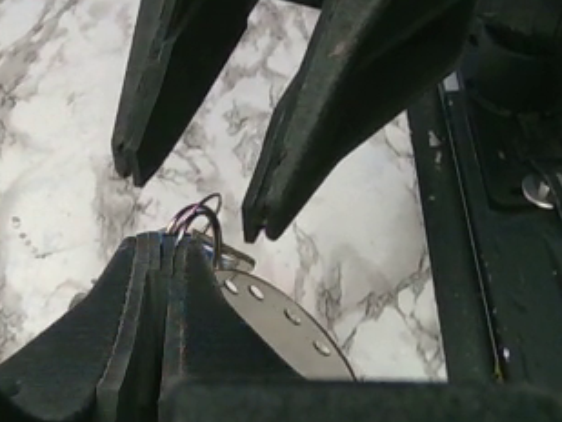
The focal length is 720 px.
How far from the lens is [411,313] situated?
429mm

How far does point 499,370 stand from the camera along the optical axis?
16.38 inches

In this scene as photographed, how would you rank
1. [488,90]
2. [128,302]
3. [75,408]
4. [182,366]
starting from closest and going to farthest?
[75,408]
[182,366]
[128,302]
[488,90]

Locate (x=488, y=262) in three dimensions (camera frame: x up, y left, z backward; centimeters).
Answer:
(-3.1, -12.4, -45.1)

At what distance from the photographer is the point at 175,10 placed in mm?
147

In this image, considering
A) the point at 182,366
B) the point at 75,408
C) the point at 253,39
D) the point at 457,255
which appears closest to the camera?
the point at 75,408

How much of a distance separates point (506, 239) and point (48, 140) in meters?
0.328

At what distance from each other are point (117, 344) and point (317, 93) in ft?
0.226

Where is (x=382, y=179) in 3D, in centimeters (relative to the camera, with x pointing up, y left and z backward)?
(2.2, -6.7, -49.0)

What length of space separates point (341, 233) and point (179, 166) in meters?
0.125

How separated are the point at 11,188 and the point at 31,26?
0.613ft

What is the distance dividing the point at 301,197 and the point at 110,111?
418 mm

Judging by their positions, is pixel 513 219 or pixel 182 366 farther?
pixel 513 219

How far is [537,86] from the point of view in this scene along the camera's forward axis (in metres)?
0.483

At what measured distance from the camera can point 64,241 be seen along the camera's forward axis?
467 millimetres

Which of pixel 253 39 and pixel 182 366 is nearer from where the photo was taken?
pixel 182 366

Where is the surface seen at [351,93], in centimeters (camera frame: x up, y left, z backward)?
(2.4, -1.4, -14.7)

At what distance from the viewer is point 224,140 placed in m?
0.515

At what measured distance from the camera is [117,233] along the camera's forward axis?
1.539ft

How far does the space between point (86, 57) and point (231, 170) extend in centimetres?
18.0

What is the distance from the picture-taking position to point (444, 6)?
157 millimetres

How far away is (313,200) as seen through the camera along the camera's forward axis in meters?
0.481
